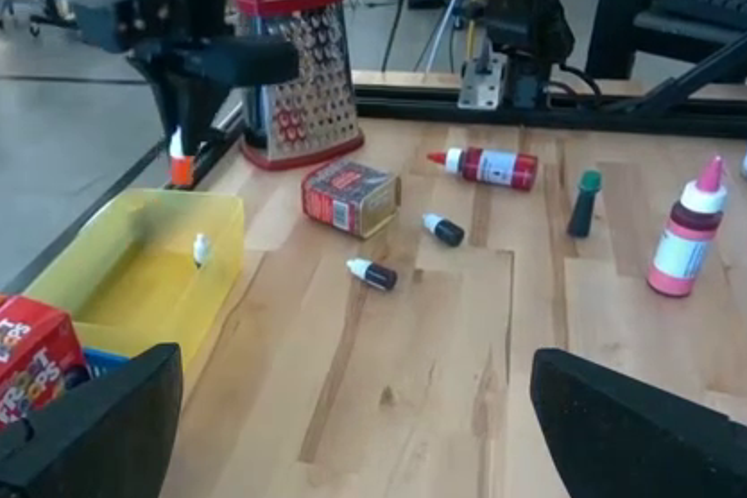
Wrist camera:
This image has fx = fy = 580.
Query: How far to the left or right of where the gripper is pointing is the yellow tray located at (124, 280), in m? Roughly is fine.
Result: 0.16 m to the left
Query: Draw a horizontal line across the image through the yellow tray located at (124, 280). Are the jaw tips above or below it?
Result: below
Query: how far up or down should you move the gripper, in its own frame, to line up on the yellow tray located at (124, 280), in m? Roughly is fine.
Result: 0.12 m down
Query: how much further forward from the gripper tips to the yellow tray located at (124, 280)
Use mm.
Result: 359 mm
